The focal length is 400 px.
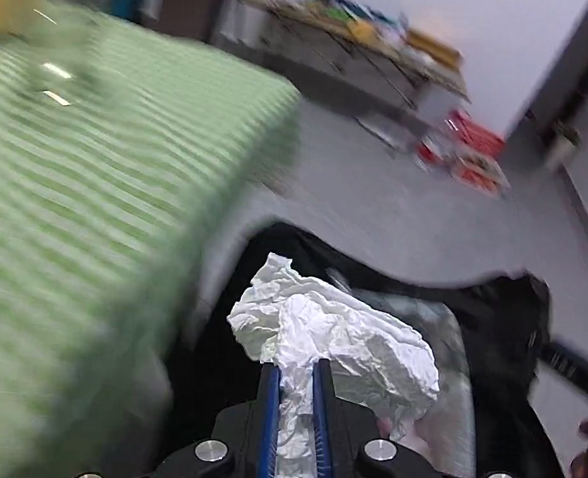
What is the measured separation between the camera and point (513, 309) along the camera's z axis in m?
0.494

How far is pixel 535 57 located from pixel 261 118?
216.6cm

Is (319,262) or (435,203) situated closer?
(319,262)

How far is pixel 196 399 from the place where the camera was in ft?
1.583

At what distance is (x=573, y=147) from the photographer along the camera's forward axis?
2.650 meters

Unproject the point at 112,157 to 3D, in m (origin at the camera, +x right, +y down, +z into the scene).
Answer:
(-0.116, -0.054, 0.234)

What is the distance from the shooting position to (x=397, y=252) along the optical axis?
4.702ft

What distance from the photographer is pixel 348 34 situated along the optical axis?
1610 millimetres

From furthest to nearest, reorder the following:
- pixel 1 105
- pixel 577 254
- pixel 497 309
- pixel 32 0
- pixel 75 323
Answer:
pixel 577 254 → pixel 497 309 → pixel 1 105 → pixel 32 0 → pixel 75 323

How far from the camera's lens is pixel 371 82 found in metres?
2.043

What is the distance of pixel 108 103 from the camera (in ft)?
0.901

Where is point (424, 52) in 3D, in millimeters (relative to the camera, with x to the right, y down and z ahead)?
(664, -971, 1818)

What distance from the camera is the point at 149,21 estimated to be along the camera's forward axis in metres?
2.187

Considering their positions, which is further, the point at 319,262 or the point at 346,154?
the point at 346,154

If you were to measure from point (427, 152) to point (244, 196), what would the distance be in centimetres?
179.2

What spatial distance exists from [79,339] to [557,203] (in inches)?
118.28

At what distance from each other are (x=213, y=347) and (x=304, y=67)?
2.051 meters

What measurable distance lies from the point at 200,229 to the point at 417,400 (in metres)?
0.149

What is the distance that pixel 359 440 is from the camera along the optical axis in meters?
0.080

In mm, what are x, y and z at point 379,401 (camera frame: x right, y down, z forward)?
(35, 66, 151)

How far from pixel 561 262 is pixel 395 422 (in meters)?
2.230

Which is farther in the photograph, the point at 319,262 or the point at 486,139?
the point at 486,139

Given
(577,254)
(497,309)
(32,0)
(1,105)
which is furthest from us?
(577,254)
